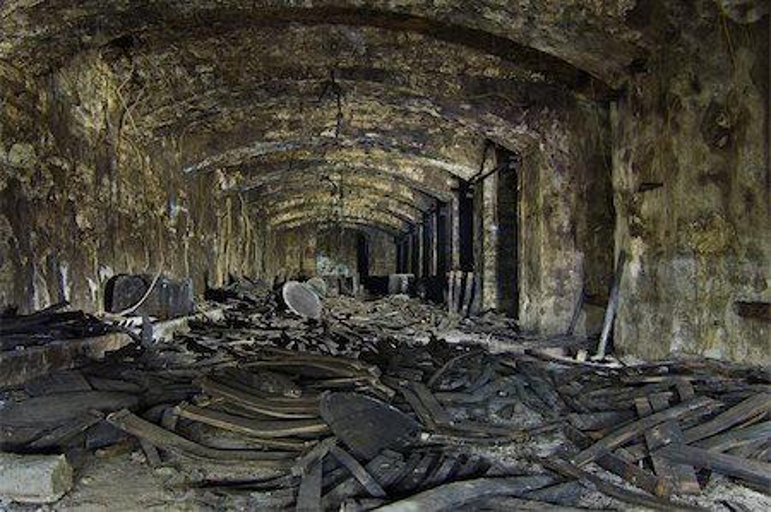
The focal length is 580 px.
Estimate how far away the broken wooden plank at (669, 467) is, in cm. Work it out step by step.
Endpoints: (658, 424), (683, 494)
Real size ≈ 38.3 cm
Apparent size = √((683 − 658)² + (494 − 424)²) = 74 px
Depth = focal length × real size ÷ apparent size = 580 × 38.3 ÷ 74 = 300.2 cm
